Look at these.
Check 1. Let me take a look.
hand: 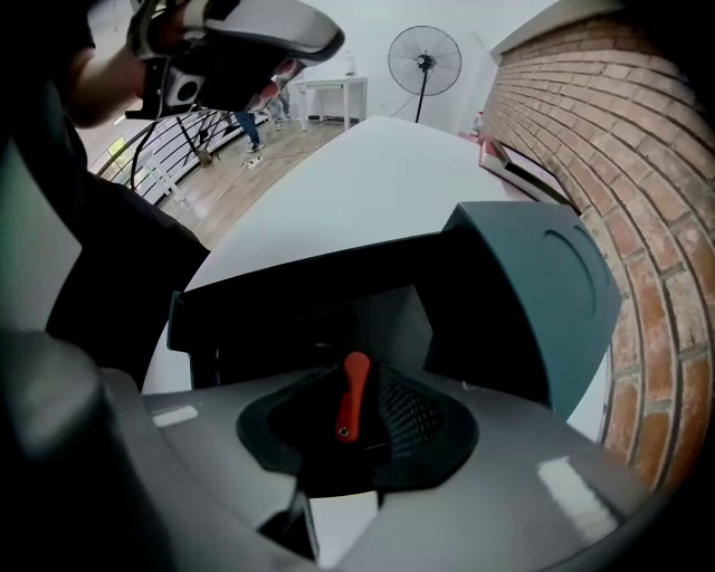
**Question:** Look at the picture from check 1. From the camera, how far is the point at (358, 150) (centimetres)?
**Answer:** 25.2 centimeters.

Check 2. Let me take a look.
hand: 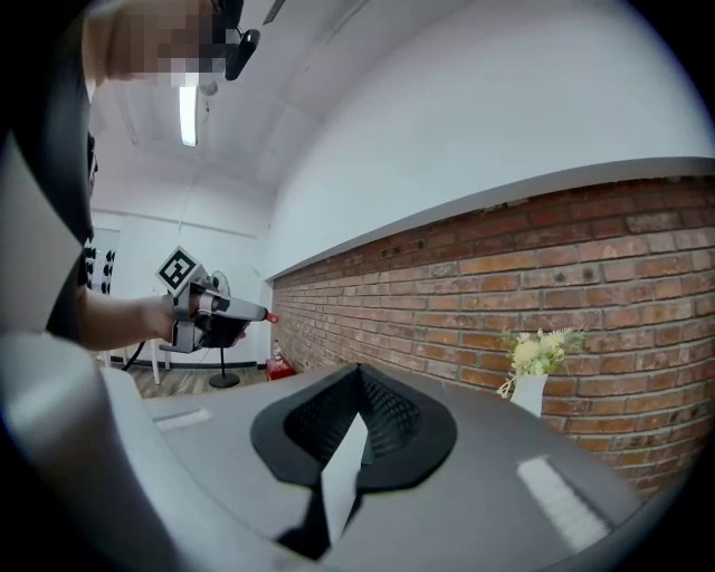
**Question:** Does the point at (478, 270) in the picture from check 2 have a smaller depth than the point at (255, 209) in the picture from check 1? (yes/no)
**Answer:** No.

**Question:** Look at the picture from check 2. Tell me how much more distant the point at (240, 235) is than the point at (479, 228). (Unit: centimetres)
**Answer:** 178.9 centimeters.

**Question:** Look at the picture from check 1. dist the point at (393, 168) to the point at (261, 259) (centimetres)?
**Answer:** 22.9 centimeters.

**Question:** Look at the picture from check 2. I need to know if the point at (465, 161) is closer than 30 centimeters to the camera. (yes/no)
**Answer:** No.

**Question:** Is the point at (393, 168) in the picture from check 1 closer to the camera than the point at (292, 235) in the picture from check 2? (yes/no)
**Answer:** Yes.

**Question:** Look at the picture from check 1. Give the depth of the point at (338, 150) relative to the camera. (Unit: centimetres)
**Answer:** 25.0 centimeters.

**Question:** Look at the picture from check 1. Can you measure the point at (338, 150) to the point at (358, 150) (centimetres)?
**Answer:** 3.7 centimeters.

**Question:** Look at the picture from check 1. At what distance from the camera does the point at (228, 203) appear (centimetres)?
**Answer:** 114.8 centimeters.

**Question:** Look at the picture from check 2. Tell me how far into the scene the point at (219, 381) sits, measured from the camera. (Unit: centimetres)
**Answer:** 155.8 centimeters.

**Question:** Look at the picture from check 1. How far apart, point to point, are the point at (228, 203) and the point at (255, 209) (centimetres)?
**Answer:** 152.1 centimeters.

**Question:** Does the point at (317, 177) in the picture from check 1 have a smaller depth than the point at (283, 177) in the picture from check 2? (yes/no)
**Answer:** Yes.

